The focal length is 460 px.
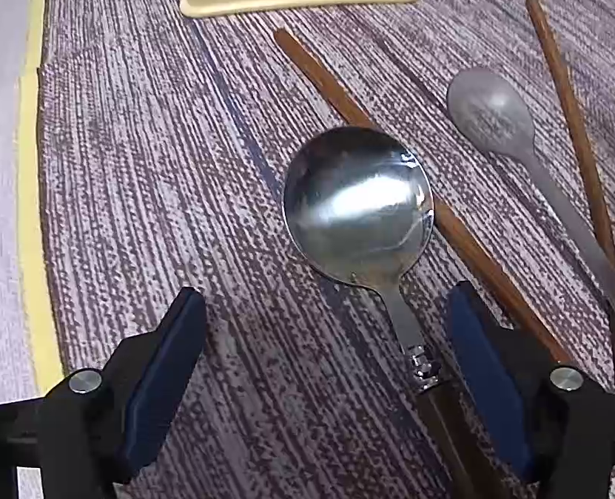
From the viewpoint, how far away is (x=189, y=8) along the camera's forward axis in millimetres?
205

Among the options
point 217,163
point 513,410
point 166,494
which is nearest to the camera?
point 513,410

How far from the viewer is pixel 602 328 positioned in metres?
0.120

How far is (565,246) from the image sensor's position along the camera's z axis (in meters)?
0.135

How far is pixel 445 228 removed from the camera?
14.0cm

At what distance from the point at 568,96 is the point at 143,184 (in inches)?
7.05

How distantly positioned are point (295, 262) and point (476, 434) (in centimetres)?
7.3

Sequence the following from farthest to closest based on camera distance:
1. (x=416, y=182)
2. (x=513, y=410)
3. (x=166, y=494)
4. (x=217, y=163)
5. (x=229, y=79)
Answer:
1. (x=229, y=79)
2. (x=217, y=163)
3. (x=416, y=182)
4. (x=166, y=494)
5. (x=513, y=410)

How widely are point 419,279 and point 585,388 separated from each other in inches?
2.67

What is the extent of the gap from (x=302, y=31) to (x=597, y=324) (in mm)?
176

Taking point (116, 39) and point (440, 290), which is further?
point (116, 39)

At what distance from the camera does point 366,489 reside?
10.4cm

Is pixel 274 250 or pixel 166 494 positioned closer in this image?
pixel 166 494

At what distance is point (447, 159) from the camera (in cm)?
15.5

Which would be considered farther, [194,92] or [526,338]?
[194,92]

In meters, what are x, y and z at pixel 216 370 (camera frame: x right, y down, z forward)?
(-0.025, 0.034, 0.122)

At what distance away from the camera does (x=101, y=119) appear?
17.1cm

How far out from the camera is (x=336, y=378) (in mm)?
120

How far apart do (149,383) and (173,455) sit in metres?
0.039

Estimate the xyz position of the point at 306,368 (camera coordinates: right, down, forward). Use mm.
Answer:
(0, 33, 121)

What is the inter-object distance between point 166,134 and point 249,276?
6.9 cm

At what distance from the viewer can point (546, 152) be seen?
0.509ft

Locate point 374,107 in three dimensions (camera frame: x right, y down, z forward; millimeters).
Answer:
(26, -55, 169)
